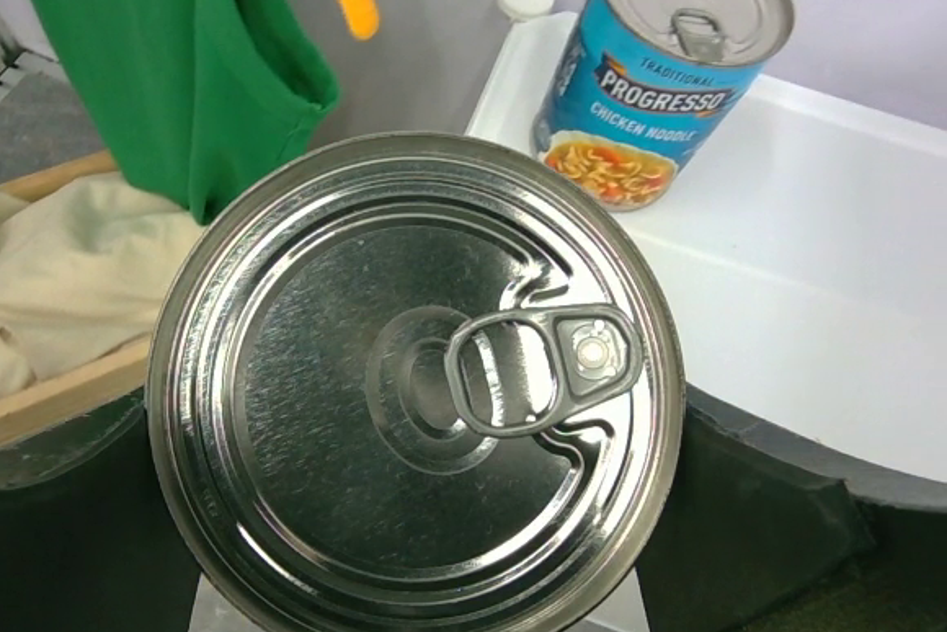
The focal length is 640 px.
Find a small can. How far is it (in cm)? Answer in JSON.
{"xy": [688, 12], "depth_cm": 26.5}
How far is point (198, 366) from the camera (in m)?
0.10
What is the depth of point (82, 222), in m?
0.58
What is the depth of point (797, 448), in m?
0.09
